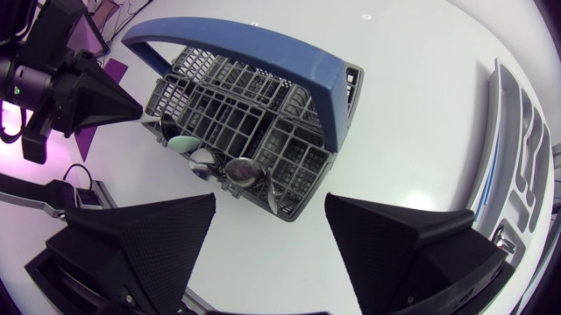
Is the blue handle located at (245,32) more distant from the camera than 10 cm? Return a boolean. false
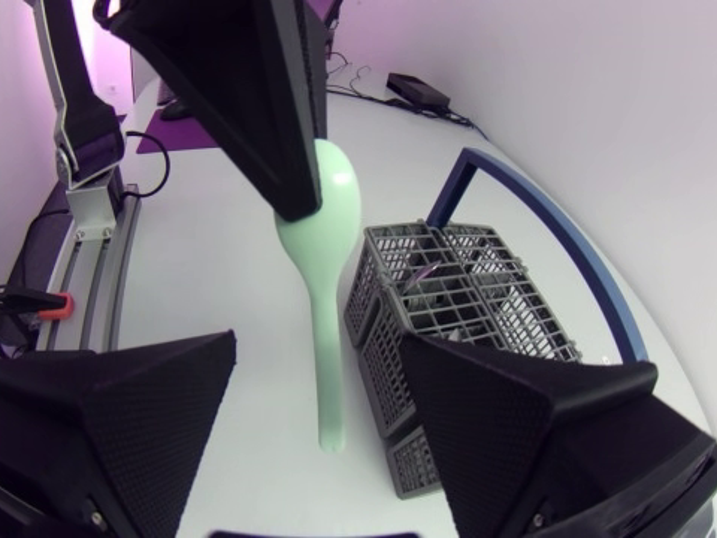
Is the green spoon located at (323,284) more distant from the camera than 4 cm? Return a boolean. true
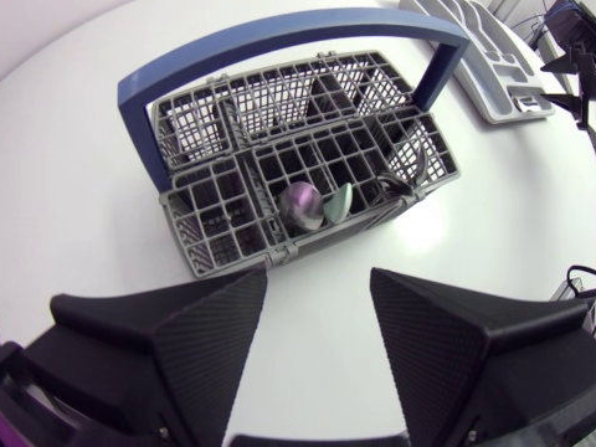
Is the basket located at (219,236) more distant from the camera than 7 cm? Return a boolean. true
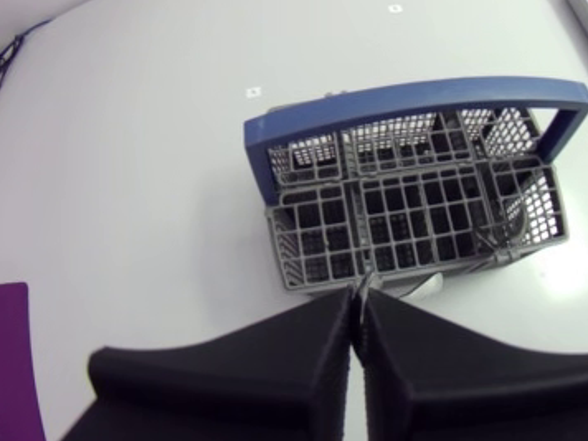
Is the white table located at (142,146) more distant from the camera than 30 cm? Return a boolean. true
